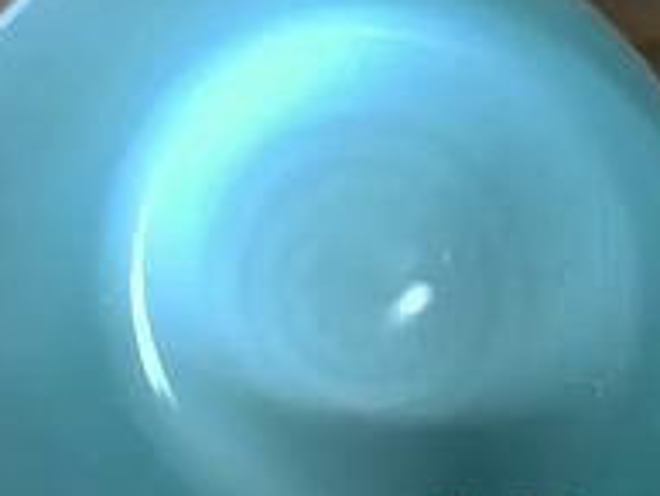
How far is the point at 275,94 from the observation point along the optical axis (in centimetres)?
18.5

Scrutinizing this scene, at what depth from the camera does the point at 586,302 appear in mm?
175

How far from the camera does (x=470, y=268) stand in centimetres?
18.4

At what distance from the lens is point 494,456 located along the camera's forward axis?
18.6cm

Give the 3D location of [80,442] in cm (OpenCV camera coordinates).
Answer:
(-3.9, 3.1, 18.6)

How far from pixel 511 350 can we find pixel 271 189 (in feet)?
0.159

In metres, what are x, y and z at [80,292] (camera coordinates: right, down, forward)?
(-0.040, 0.007, 0.190)

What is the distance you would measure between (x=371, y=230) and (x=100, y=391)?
51 mm

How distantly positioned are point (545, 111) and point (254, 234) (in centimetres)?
5.5

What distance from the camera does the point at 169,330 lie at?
0.642 ft

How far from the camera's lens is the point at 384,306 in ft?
0.626

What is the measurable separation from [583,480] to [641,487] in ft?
0.046

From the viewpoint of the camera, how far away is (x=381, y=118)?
0.597 ft

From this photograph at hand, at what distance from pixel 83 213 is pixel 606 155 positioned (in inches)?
3.35

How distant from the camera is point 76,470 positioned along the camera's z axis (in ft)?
0.606

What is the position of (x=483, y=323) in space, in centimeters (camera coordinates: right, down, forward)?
(2.6, 1.2, 18.5)

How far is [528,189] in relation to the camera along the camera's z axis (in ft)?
0.577

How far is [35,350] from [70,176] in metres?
0.028
